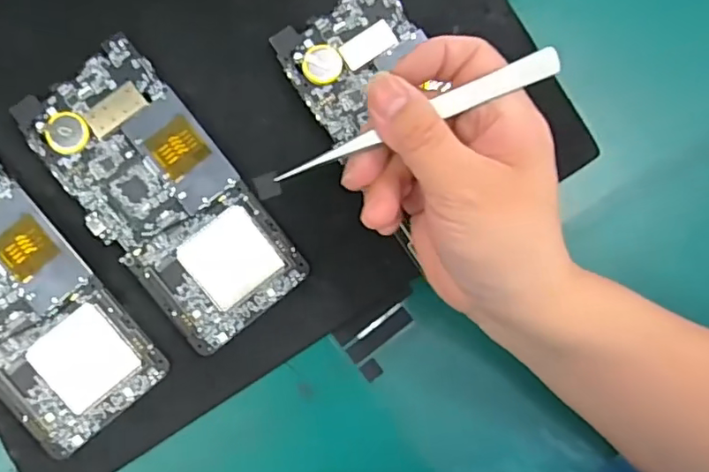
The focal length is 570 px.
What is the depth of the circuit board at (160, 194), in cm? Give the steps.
Edges: (65, 81), (255, 321)
Real size across the view ≈ 15.6 cm
Size in the image = √((255 - 65)² + (321 - 81)²) = 306 px
Depth = focal length × real size / size in the image = 570 × 15.6 / 306 = 29.1 cm
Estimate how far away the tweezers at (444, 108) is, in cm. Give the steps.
Edges: (274, 178), (559, 62)
Real size across the view ≈ 12.9 cm
Size in the image = √((559 - 274)² + (178 - 62)²) = 308 px
Depth = focal length × real size / size in the image = 570 × 12.9 / 308 = 23.9 cm
